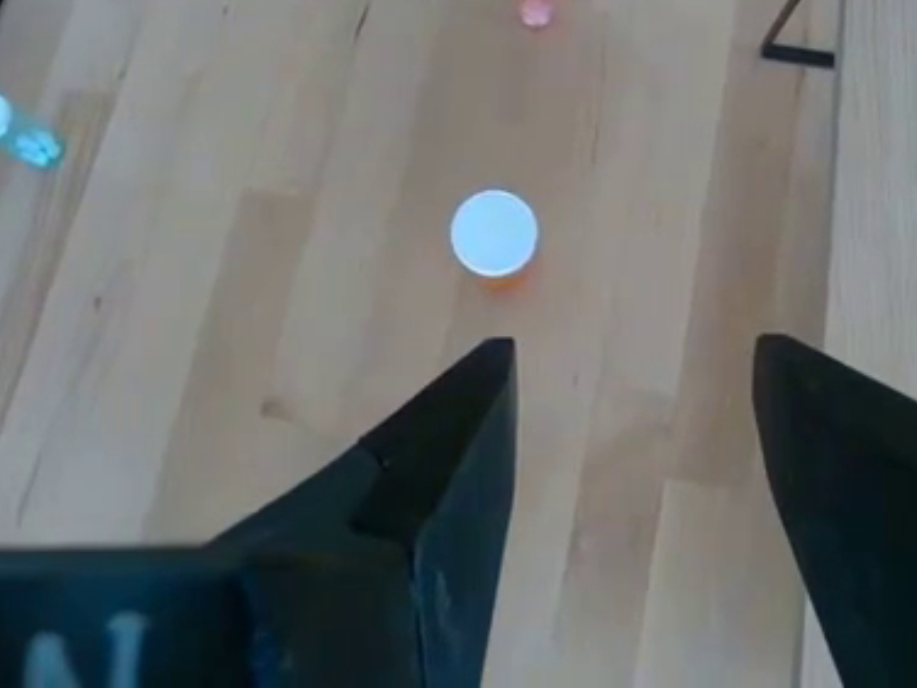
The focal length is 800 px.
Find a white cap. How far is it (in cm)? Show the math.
Position in the image: (491, 223)
Endpoints: (452, 234), (537, 234)
Apparent size = 537 − 452 = 85 px
Real size ≈ 4.5 cm
Distance = focal length × real size / apparent size = 800 × 4.5 / 85 = 42.4 cm
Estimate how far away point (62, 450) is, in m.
0.45
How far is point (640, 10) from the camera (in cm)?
52.3
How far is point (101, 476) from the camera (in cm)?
44.4
